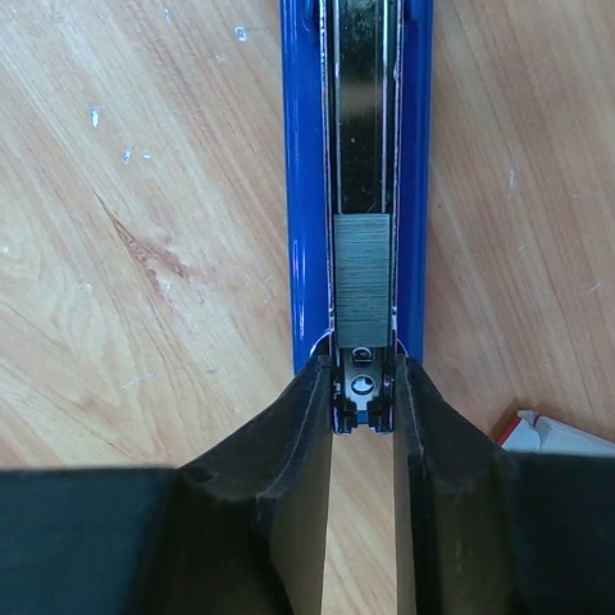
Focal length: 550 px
What distance separates the grey staple strip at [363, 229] from the camera? I need it in mm. No need to be exact. Just the number. -> 120
how far left-right is the grey staple strip relative to the hand
I need it in mm. No need to be exact. -> 7 right
